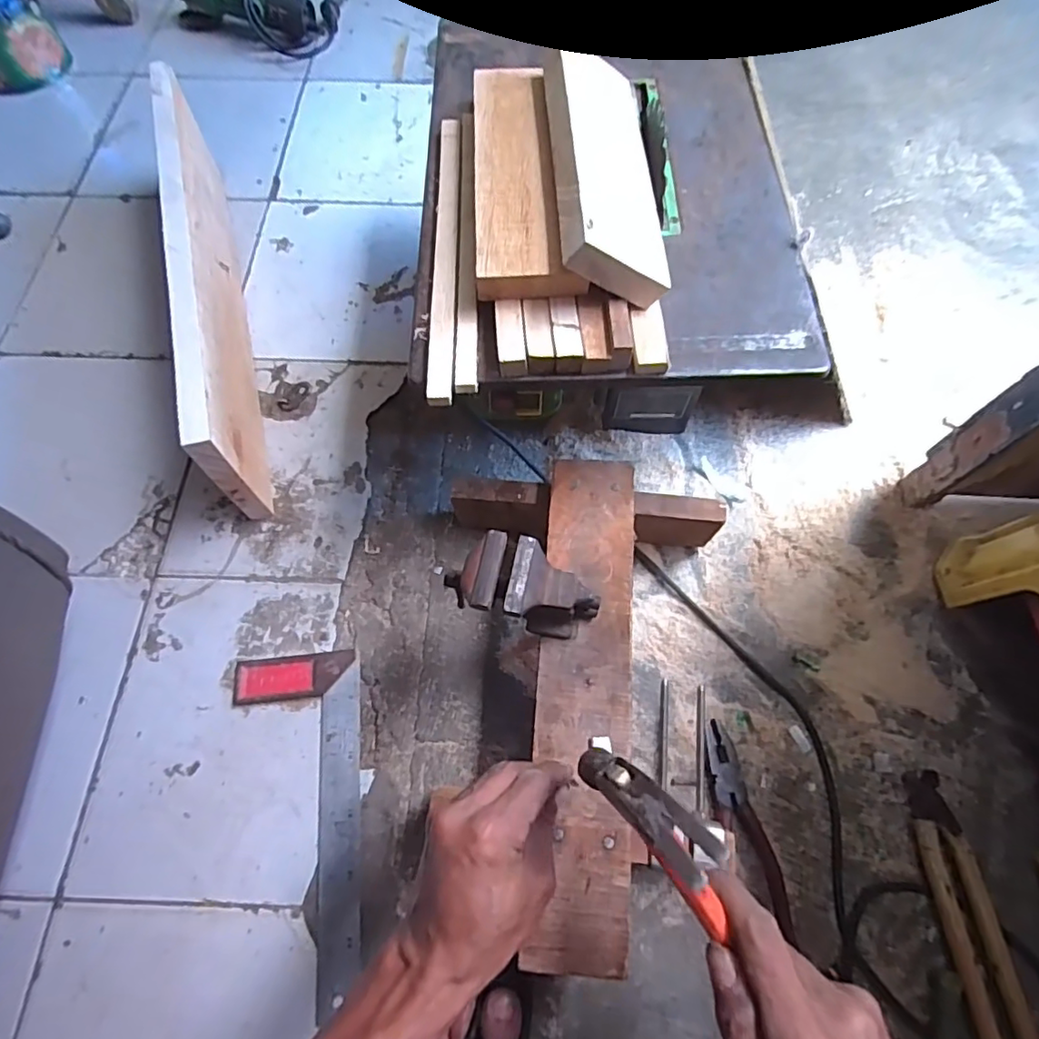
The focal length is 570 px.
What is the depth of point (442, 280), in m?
0.490
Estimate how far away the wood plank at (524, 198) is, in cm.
48.9
